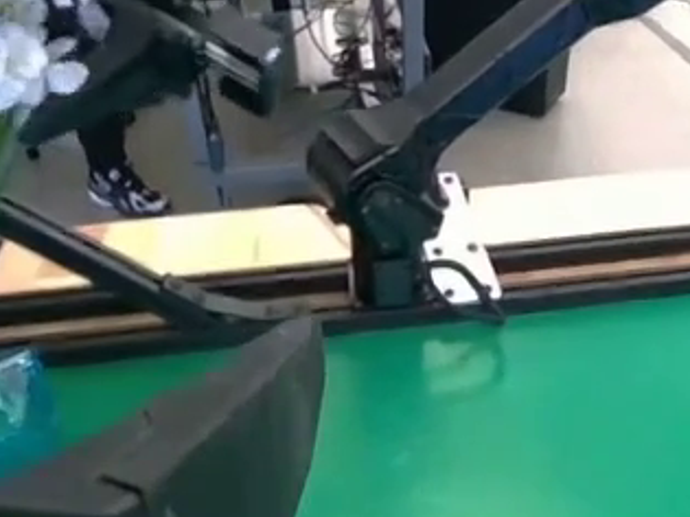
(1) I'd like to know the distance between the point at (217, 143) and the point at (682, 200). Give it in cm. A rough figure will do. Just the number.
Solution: 150
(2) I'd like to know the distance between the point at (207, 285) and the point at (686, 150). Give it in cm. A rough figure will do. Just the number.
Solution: 212
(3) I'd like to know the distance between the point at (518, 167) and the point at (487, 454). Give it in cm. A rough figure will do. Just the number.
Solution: 190
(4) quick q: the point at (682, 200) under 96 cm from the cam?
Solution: yes
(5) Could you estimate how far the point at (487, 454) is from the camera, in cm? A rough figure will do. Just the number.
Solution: 46
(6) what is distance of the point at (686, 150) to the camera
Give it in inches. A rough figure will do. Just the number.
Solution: 89
